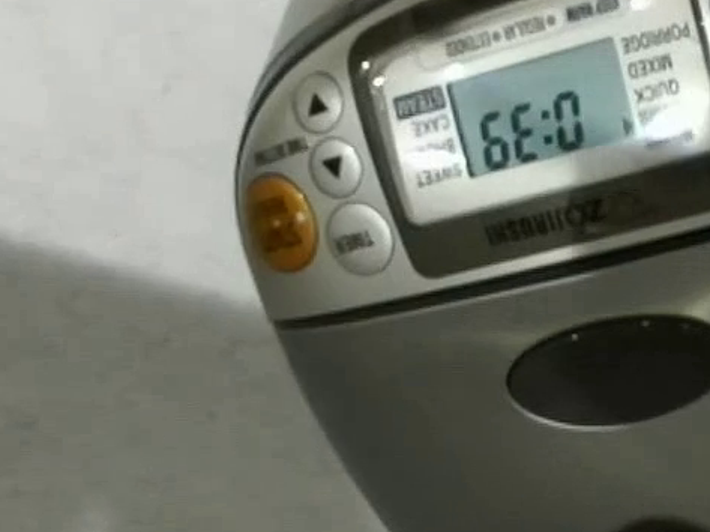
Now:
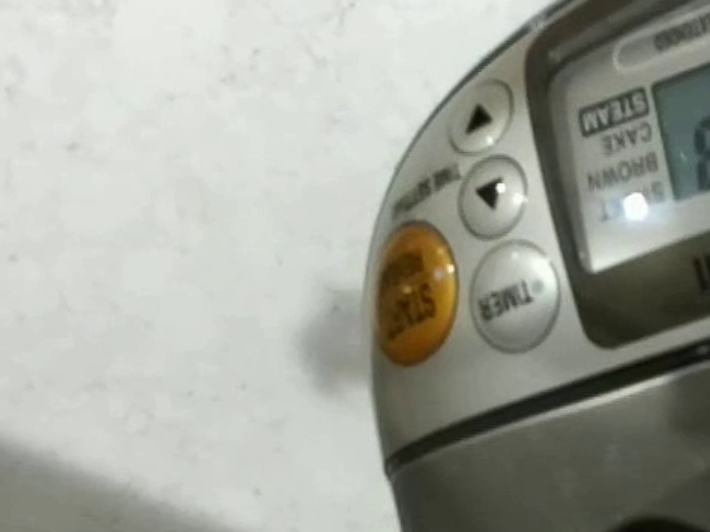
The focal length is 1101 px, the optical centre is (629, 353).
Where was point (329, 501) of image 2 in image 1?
[184, 238]
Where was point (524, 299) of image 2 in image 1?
[368, 243]
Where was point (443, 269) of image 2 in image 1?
[303, 214]
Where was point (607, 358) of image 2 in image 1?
[430, 284]
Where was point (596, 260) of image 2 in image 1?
[417, 217]
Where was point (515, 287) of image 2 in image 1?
[360, 234]
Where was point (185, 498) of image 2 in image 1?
[49, 239]
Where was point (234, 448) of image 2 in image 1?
[90, 199]
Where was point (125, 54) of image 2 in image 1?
out of view
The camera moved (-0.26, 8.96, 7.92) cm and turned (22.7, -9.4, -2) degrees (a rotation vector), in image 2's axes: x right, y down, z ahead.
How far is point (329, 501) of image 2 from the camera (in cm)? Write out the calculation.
Same point in image 1: (184, 238)
Lens distortion: small
Without the rotation = (184, 238) rotated by (-22.7, 9.4, 2) degrees = (370, 667)
Shift in y = 667 − 501 = 166 px
Pixels from centre = 667 − 353 = 314 px
Depth = (focal length × move down − pixels from centre × move ahead) ÷ shift = (1101 × 8.96 − 314 × 7.92) ÷ 166 = (9864.96 − 2486.88) ÷ 166 = 7378.08 ÷ 166 = 44.4 cm
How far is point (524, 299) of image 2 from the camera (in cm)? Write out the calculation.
Same point in image 1: (368, 243)
Lens distortion: small
Without the rotation = (368, 243) rotated by (-22.7, 9.4, 2) degrees = (545, 681)
Shift in y = 681 − 299 = 382 px
Pixels from centre = 681 − 353 = 328 px
Depth = (focal length × move down − pixels from centre × move ahead) ÷ shift = (1101 × 8.96 − 328 × 7.92) ÷ 382 = (9864.96 − 2597.76) ÷ 382 = 7267.2 ÷ 382 = 19.0 cm
